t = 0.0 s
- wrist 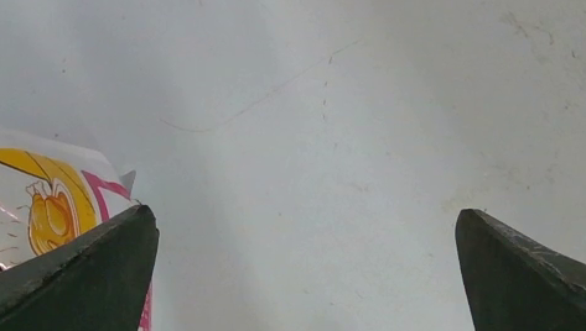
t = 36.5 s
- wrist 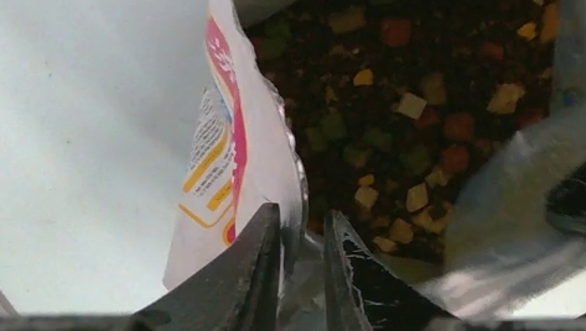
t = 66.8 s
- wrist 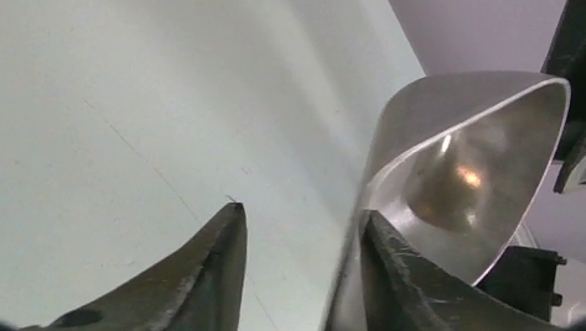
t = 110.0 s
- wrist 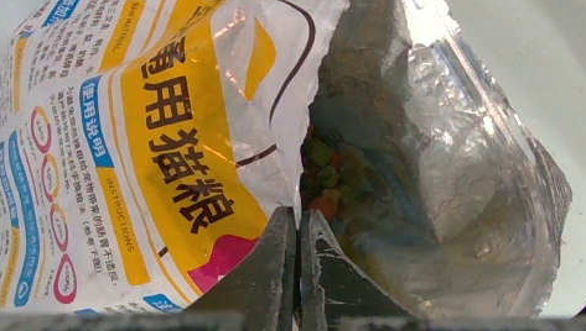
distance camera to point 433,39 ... 8.4 inches
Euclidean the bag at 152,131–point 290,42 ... 2.5 inches
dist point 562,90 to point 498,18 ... 3.9 inches
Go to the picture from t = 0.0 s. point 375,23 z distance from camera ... 16.2 inches
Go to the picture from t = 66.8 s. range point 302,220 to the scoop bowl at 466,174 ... 13.0 inches
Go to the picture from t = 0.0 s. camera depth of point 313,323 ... 14.1 inches
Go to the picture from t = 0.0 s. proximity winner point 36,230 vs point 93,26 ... point 36,230
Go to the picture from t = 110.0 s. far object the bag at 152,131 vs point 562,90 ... point 562,90
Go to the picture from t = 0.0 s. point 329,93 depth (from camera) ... 15.9 inches
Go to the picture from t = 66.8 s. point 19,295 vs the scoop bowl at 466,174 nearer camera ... the scoop bowl at 466,174
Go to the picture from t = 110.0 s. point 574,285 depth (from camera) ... 19.4 inches
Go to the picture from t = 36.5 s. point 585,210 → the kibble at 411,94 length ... 5.6 inches
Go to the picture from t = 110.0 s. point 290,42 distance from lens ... 5.9 inches
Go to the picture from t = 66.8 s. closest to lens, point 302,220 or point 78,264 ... point 78,264
